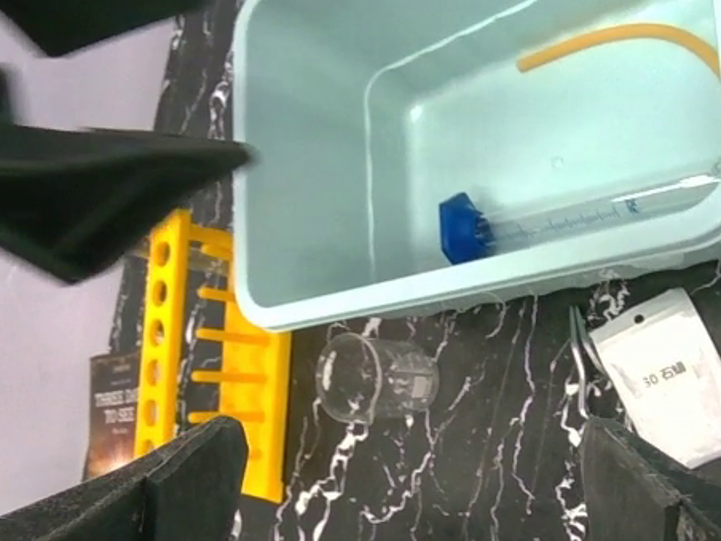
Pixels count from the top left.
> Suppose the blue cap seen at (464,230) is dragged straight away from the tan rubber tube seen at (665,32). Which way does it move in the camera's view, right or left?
left
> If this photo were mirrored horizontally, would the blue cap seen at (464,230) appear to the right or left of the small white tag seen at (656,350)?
right
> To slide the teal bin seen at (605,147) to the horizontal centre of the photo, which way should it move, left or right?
left
